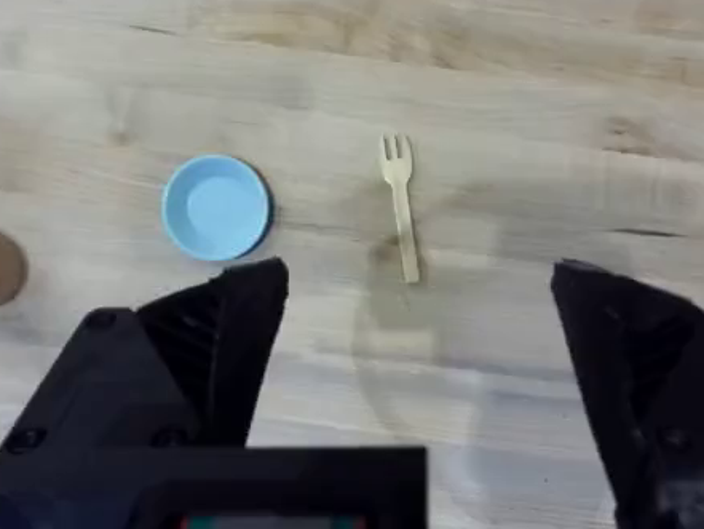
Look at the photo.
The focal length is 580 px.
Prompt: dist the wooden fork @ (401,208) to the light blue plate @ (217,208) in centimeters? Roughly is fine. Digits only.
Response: 14

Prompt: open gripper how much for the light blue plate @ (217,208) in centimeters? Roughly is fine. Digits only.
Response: 8

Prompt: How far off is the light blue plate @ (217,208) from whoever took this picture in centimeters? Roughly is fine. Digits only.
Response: 44

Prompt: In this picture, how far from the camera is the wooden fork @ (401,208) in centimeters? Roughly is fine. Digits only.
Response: 44

